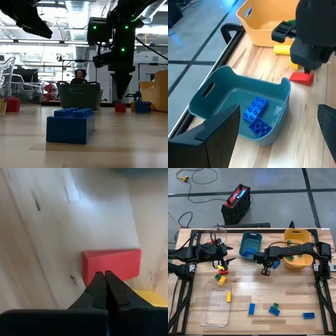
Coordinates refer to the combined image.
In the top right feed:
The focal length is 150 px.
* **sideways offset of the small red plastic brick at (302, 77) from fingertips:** right: 0.08 m
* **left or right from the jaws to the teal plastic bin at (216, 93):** left
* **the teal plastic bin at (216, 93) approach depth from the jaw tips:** 0.27 m
